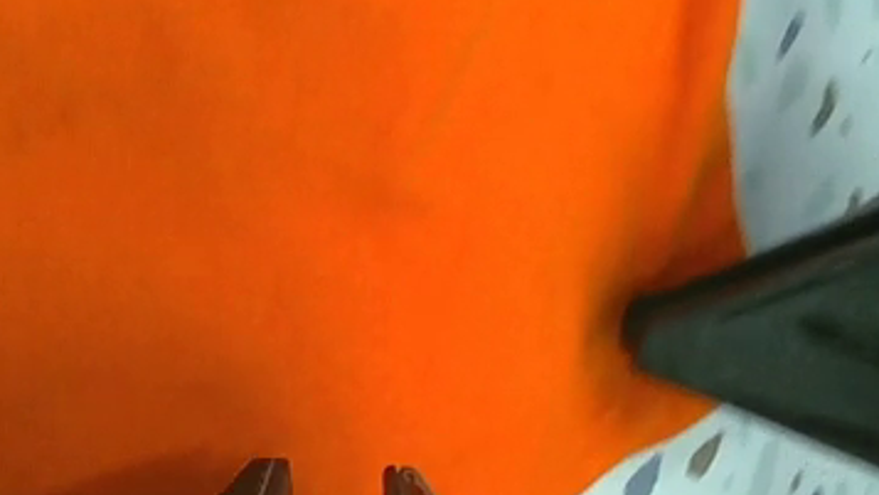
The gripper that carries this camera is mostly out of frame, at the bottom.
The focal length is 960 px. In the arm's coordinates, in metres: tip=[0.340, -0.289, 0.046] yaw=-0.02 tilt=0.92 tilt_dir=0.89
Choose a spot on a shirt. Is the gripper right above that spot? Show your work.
Shirt: pixel (274, 97)
Spot straight below the gripper: (233, 438)
Error right in the picture ≈ 0.008 m
Error up in the picture ≈ 0.059 m
Picture right, in the arm's axes = (cos(yaw), sin(yaw)) = (cos(-0.02), sin(-0.02)) = (1.000, -0.020)
Picture up, in the arm's axes = (-sin(yaw), cos(yaw)) = (0.020, 1.000)
Move = error right * picture right + error up * picture up = 0.008 * (1.000, -0.020) + 0.059 * (0.020, 1.000) = (0.009, 0.059) m
Goal = tip + move = (0.340, -0.289) + (0.009, 0.059) = (0.349, -0.230) m
Length of the move = sqrt(0.009^2 + 0.059^2) = 0.060 m
Lined up (within 0.02 m)? 0.060 >= 0.02, so no
